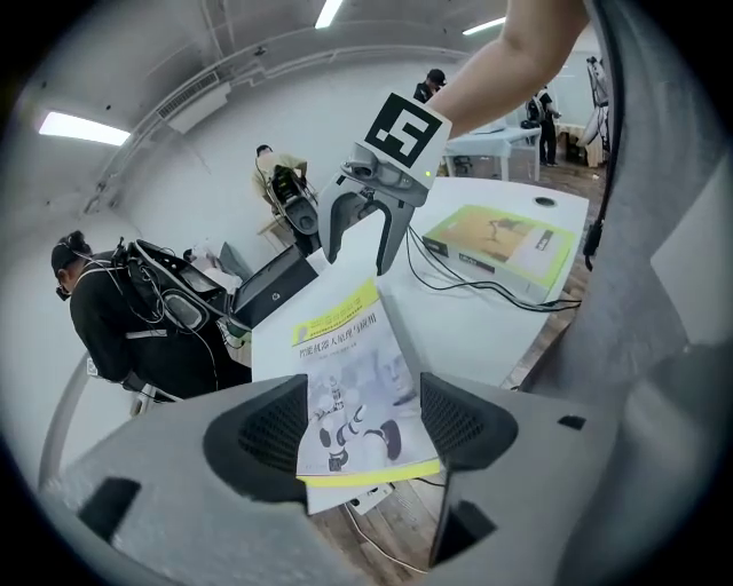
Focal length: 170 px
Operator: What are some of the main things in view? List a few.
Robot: Book, boxes, table, cables, grippers, people
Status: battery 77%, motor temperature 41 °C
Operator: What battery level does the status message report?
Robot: 77%
Operator: Between the yellow-green book at pixel [499, 235] and the spot at pixel [290, 319], which is at greater depth? Return JSON.
Robot: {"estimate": "spot at pixel [290, 319]"}
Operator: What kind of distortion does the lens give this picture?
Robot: It has a strong fisheye look, with curved lines and dark corners.
Operator: What is the distance between the camera and the spot at pixel [385, 237], in millimeters? Return JSON.
Robot: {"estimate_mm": 202}
Operator: Give me the direct distance from the yellow-green book at pixel [499, 235] to the spot at pixel [217, 187]. [millimeters] Return JSON.
Robot: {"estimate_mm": 3597}
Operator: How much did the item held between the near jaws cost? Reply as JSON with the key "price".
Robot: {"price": "can't tell from the photo"}
